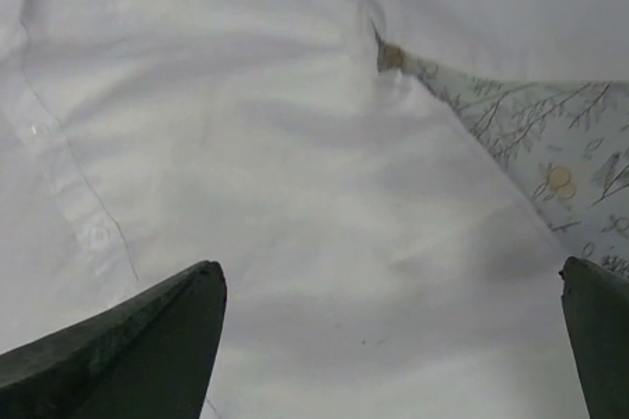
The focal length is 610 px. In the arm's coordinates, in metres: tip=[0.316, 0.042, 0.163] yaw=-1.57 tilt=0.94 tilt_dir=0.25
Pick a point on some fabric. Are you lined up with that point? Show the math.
Fabric: at (189, 129)
Where the gripper would land if it went straight down: (496, 244)
Gap right in the picture ≈ -0.169 m
Gap up in the picture ≈ 0.062 m
Picture right, in the arm's axes = (cos(yaw), sin(yaw)) = (cos(-1.57), sin(-1.57)) = (0.001, -1.000)
Picture up, in the arm's axes = (-sin(yaw), cos(yaw)) = (1.000, 0.001)
Move = gap right × picture right + gap up × picture up = -0.169 × (0.001, -1.000) + 0.062 × (1.000, 0.001) = (0.062, 0.169) m
Goal = tip + move = (0.316, 0.042) + (0.062, 0.169) = (0.378, 0.211) m
Length of the move = √(0.062² + 0.169²) = 0.180 m
Lined up (within 0.02 m)? 0.180 ≥ 0.02, so no
